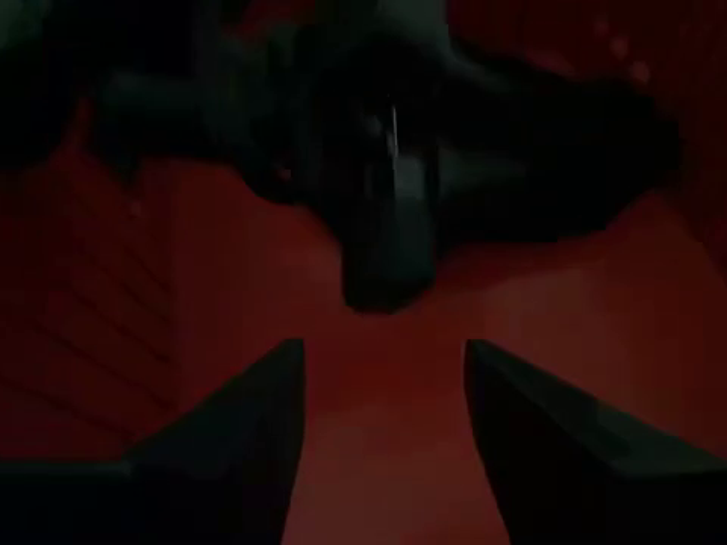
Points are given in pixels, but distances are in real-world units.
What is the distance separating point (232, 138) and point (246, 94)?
0.061ft

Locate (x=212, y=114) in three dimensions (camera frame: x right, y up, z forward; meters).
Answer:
(-0.061, 0.064, 0.196)

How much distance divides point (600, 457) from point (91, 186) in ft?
0.977

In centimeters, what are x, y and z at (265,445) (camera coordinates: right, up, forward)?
(-1.4, -2.5, 7.1)

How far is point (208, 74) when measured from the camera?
0.618 feet

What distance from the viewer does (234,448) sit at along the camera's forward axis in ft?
0.197

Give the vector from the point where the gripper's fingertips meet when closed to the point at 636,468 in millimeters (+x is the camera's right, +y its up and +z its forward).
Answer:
(26, -4, -52)

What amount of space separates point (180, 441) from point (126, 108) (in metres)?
0.173

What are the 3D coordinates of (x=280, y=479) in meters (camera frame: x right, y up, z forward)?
(-0.014, -0.035, 0.081)

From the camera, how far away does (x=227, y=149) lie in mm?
203

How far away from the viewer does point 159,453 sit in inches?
2.29

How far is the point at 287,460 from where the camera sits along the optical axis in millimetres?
85

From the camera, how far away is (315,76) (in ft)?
0.608

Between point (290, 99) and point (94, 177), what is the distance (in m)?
0.157

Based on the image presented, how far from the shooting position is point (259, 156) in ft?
0.679

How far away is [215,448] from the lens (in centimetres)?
6.0

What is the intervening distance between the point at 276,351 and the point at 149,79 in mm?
148

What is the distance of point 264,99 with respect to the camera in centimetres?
20.1

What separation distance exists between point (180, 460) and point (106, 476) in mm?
24
